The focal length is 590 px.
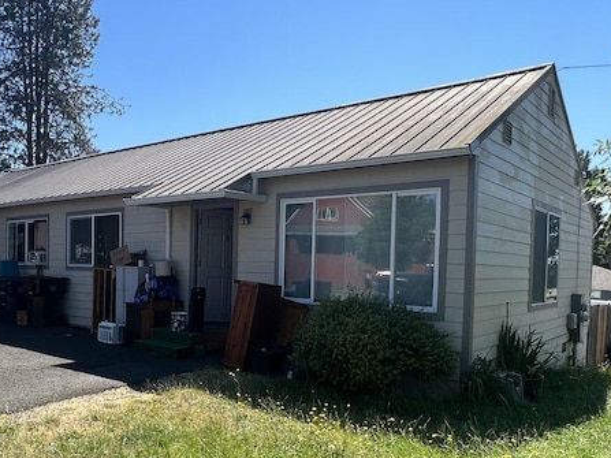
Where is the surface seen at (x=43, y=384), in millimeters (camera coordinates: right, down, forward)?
(-3208, 1903, 6629)

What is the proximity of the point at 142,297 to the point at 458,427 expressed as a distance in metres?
5.65

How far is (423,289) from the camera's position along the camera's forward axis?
7.65 m

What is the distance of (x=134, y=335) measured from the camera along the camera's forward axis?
32.0ft

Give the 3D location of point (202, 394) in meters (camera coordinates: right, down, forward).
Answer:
(-1.20, 1.90, 6.50)

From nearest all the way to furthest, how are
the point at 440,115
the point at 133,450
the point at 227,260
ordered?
the point at 133,450 < the point at 440,115 < the point at 227,260

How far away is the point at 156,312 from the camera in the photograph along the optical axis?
31.9 feet

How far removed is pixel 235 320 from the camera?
824 cm

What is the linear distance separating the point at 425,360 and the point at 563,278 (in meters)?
6.29

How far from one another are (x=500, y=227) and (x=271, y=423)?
4.41 metres

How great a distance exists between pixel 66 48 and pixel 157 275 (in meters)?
22.5

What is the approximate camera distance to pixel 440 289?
7511 mm

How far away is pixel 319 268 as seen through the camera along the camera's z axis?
837 centimetres

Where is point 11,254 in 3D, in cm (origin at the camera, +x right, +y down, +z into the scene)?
(-732, 65, 1365)

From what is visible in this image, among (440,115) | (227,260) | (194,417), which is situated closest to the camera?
(194,417)

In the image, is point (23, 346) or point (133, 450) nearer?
point (133, 450)

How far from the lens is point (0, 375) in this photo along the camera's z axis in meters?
7.00

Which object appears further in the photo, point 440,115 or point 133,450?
point 440,115

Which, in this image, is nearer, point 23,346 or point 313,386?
point 313,386

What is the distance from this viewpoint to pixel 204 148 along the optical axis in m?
12.5

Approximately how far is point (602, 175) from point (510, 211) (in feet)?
12.7

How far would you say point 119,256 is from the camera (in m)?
10.3

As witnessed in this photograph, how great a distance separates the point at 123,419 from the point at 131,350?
13.7ft
